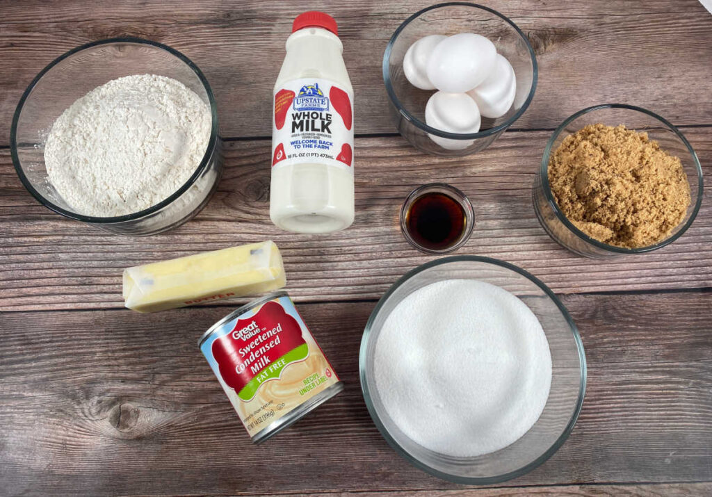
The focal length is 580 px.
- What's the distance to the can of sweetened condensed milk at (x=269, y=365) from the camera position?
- 39.3 centimetres
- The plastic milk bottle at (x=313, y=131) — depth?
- 40.6 centimetres
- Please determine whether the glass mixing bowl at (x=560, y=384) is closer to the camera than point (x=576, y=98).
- Yes
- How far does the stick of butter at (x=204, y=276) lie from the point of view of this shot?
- 42.1 centimetres
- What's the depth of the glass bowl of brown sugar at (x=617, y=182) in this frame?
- 41.7 centimetres
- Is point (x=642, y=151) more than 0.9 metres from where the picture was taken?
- No
